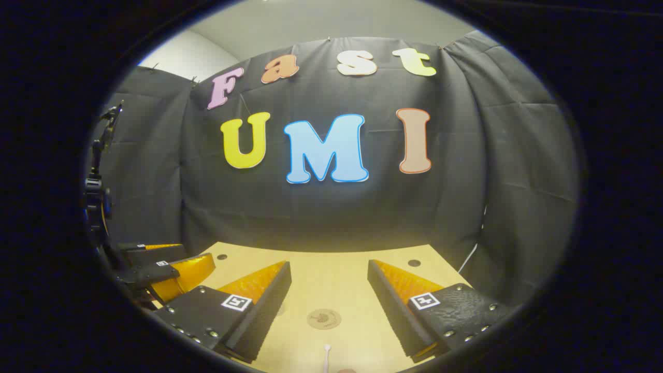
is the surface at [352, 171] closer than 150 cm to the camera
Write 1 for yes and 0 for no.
1

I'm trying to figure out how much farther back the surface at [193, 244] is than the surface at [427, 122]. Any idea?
29.6 cm

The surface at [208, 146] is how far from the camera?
75.4 cm

